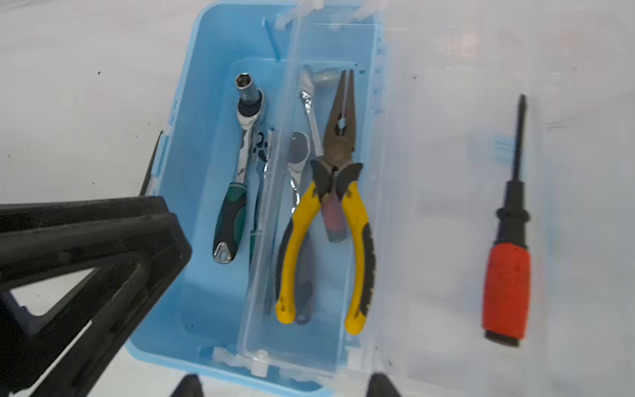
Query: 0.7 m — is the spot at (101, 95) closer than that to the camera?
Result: yes
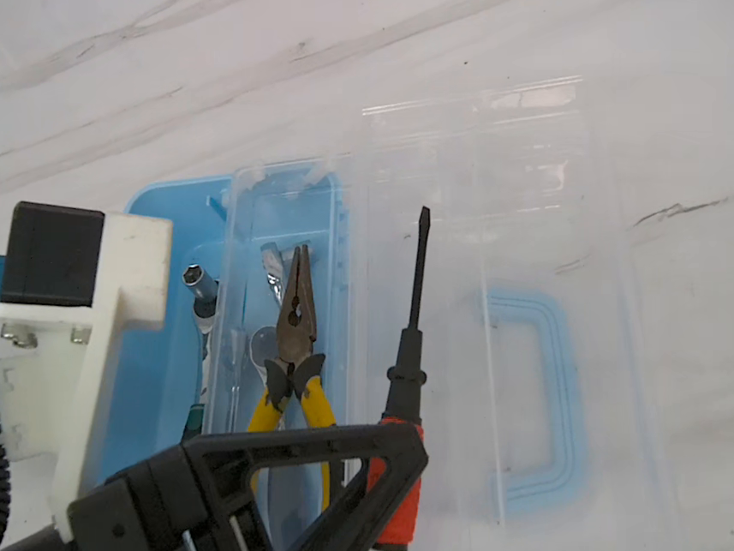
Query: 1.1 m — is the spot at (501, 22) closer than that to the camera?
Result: yes
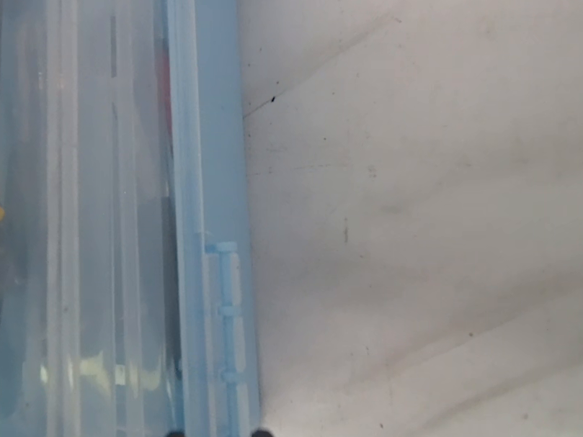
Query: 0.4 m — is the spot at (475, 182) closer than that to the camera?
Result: yes
